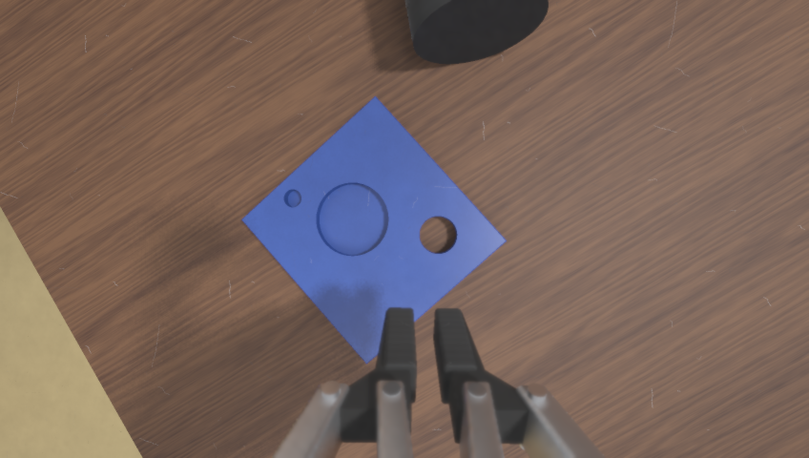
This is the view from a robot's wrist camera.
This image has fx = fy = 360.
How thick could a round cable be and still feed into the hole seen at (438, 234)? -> Approx. 0.021 m
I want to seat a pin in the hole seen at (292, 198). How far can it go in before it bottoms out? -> Approx. 0.006 m
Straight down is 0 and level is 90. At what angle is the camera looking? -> Approx. 4 deg
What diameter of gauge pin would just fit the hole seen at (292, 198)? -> Approx. 0.010 m
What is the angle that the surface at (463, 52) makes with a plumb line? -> Approx. 0 deg
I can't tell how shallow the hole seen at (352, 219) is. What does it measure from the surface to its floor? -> Approx. 0.006 m
